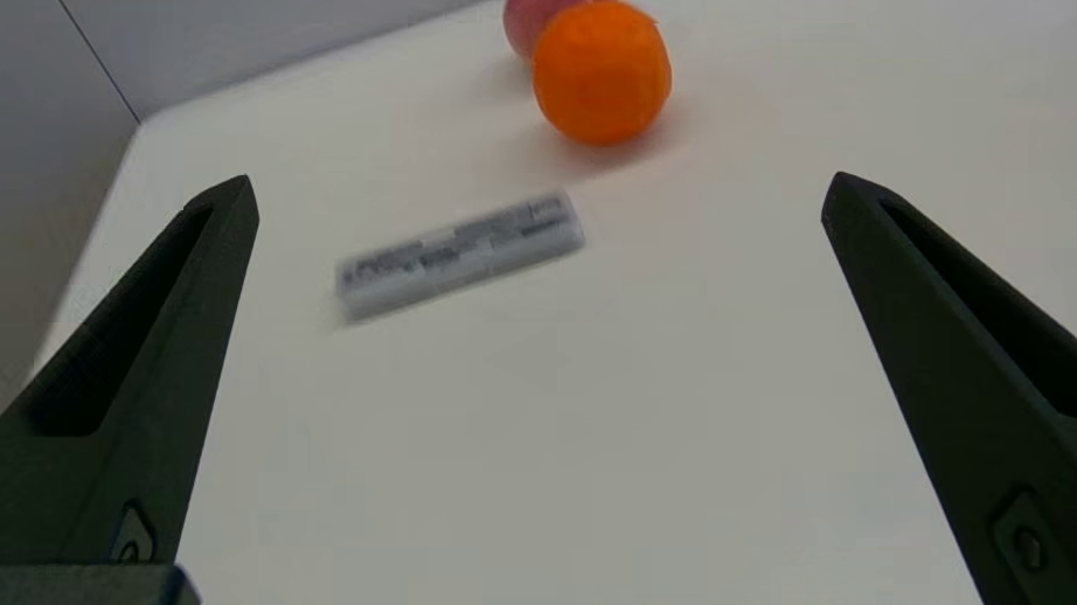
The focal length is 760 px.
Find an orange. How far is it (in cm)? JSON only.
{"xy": [599, 51], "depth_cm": 39.2}
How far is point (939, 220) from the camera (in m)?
0.324
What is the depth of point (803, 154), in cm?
38.0
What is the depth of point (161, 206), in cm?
52.1
